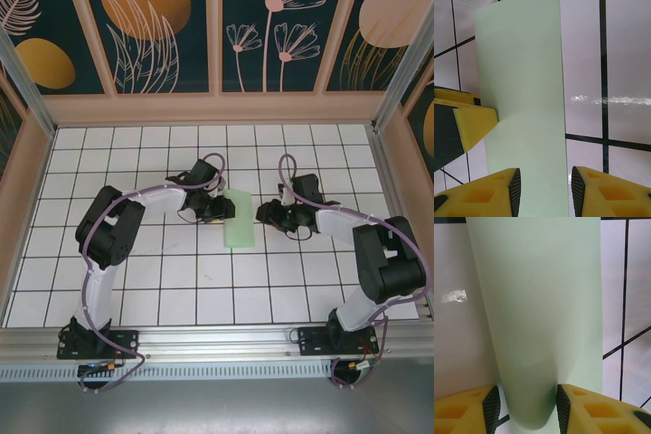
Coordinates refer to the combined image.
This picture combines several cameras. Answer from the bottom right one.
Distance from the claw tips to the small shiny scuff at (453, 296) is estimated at 6 cm.
